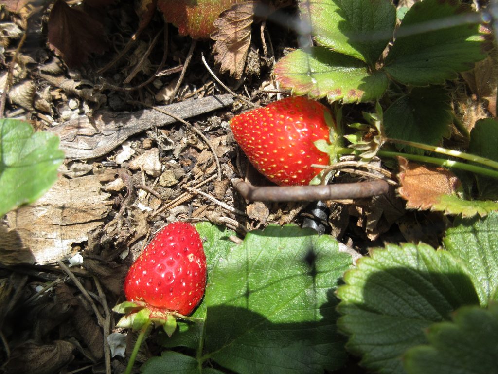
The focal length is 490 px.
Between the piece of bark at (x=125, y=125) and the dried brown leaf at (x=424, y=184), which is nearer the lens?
the dried brown leaf
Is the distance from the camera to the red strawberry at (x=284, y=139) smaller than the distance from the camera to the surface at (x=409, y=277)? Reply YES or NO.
NO
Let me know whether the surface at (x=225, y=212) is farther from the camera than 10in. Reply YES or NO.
NO
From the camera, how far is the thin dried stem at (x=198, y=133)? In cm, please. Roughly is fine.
roughly 17cm
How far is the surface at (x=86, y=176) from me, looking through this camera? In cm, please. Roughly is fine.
roughly 16cm
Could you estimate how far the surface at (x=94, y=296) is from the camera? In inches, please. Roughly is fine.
roughly 6in
